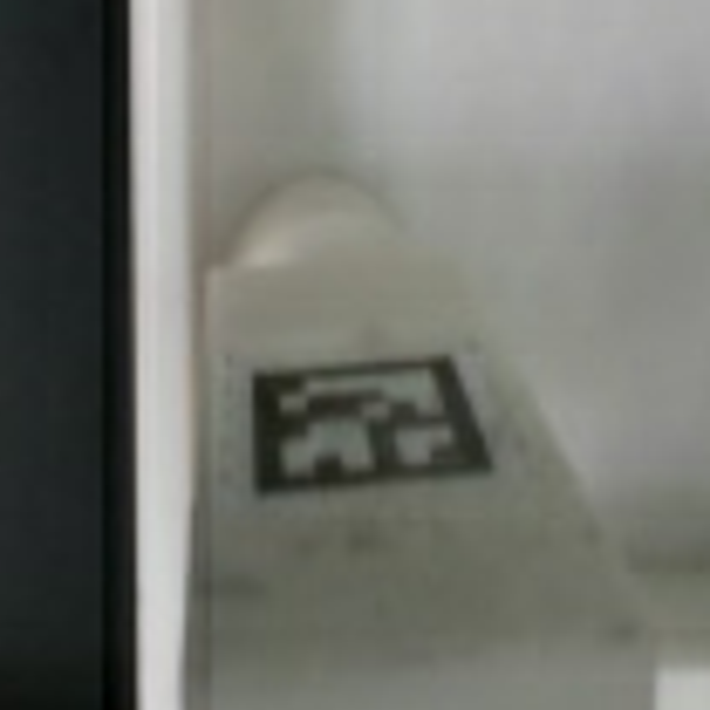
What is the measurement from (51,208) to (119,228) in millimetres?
10

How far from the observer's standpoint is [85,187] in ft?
0.519

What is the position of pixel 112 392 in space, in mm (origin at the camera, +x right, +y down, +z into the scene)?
(-37, 3, 162)

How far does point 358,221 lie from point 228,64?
23 mm

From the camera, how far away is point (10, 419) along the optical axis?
160mm

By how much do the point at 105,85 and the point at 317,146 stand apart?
0.103ft

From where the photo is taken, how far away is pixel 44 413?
0.527 feet

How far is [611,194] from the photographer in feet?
0.543

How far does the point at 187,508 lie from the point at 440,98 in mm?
53

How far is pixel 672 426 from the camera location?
0.170 meters

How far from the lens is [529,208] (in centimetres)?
16.4

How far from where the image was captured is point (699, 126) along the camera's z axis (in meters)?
0.166

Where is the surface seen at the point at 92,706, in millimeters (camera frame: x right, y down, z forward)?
(-41, 30, 166)

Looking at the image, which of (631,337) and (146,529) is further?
(631,337)

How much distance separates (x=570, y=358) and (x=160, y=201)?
0.220 feet

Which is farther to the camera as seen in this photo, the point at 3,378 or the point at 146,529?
the point at 3,378

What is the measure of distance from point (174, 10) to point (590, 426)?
2.95 inches

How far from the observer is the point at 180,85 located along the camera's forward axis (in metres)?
0.134

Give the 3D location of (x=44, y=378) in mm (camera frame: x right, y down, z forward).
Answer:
(-46, 2, 160)

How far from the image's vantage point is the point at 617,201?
166mm
